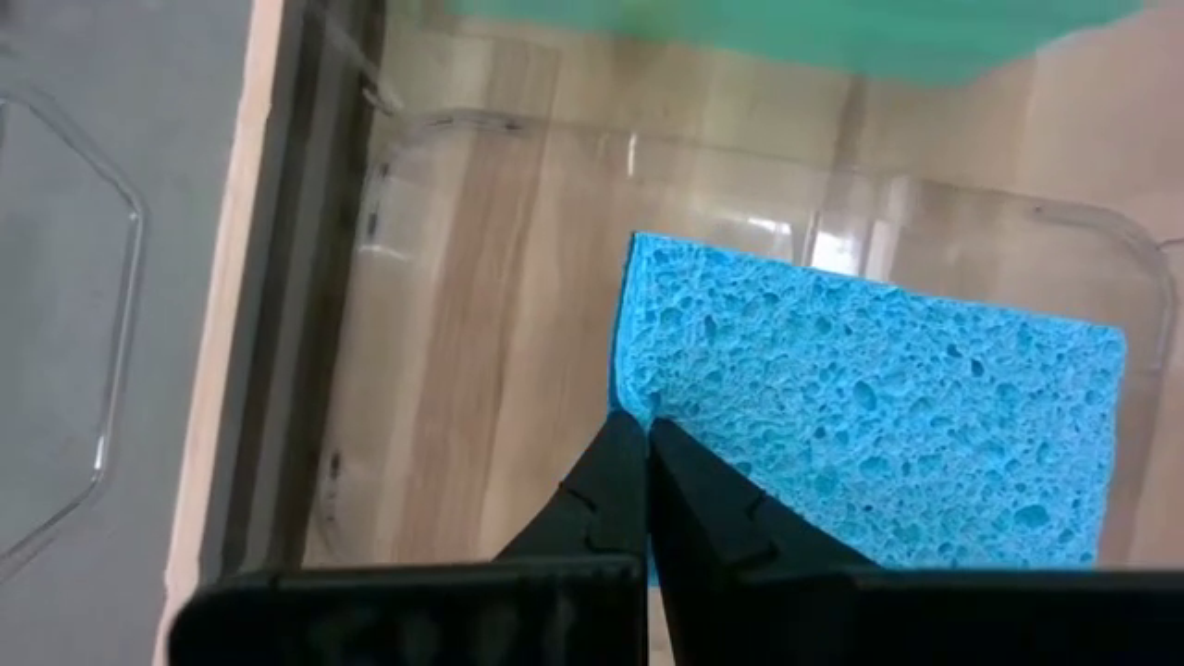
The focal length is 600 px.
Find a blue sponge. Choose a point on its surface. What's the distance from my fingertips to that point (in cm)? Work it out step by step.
Where the fingertips would meet: pixel (652, 441), depth ≈ 11.0 cm
Blue sponge: pixel (907, 407), depth ≈ 11.8 cm
Forward = object depth - fingertip depth = 11.8 - 11.0 = 0.8 cm
Right of the fingertips ≈ 5.2 cm
Down from the fingertips ≈ -0.5 cm
Distance = √(forward² + right² + down²) = √(0.8² + 5.2² + (-0.5)²) = 5.3 cm
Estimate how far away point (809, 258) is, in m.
0.181
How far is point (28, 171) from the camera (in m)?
0.202
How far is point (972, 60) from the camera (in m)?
0.170
